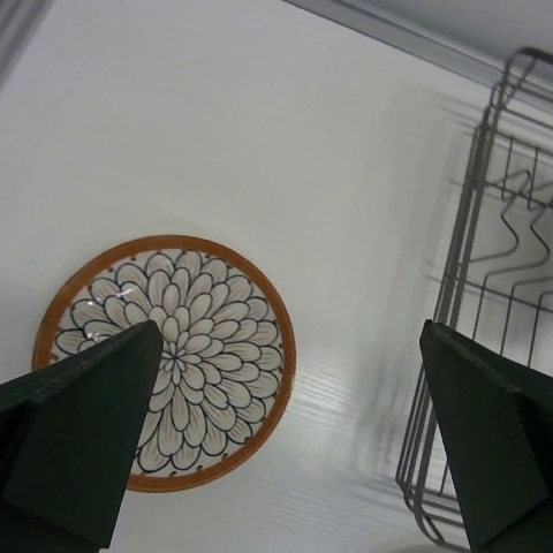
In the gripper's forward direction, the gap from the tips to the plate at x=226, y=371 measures 0.109 m.
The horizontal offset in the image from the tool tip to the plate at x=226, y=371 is 0.064 m left.
